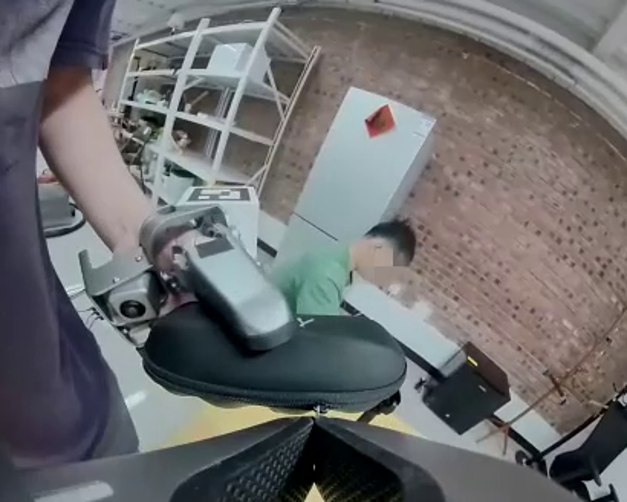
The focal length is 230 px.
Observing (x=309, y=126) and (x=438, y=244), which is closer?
(x=438, y=244)

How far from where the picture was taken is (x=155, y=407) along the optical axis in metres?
0.75

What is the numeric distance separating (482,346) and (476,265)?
2.204 feet

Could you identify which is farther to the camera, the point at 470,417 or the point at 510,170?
the point at 510,170

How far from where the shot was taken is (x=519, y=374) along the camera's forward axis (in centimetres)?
135.6

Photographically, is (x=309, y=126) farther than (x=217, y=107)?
No

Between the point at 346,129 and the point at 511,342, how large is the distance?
192.8cm

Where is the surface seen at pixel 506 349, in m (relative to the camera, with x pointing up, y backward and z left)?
(-0.710, -1.417, -1.558)

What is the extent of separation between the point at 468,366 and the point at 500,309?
0.58 meters

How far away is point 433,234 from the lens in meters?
1.67

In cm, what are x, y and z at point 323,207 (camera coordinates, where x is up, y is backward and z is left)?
(26.5, -142.5, -6.0)

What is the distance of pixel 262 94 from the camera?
201.1 cm

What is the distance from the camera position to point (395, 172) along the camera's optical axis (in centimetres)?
119.8

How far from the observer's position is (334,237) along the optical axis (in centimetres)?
141.5

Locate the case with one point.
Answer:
[283,357]

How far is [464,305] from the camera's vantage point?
5.209 feet

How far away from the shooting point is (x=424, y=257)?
1717 mm

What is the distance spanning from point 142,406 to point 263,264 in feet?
5.44
